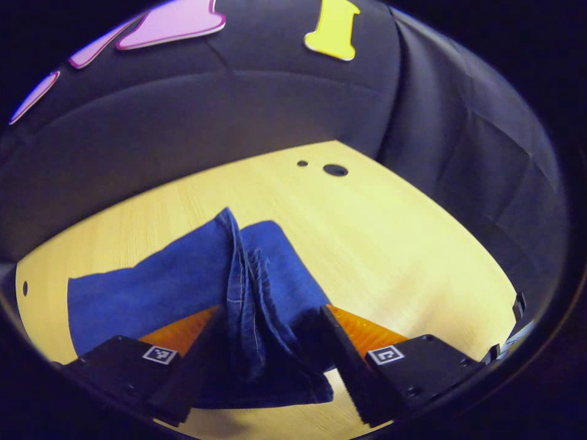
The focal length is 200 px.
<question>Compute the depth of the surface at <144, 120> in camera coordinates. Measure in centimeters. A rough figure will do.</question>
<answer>Roughly 16 cm.</answer>
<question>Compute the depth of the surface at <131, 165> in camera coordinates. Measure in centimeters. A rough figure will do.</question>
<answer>Roughly 20 cm.</answer>
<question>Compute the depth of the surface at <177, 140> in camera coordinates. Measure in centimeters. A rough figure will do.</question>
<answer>Roughly 22 cm.</answer>
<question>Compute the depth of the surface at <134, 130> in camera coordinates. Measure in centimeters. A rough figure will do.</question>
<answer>Roughly 16 cm.</answer>
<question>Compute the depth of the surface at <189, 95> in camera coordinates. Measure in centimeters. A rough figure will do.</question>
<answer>Roughly 18 cm.</answer>
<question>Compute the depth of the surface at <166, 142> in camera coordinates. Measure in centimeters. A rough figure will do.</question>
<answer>Roughly 21 cm.</answer>
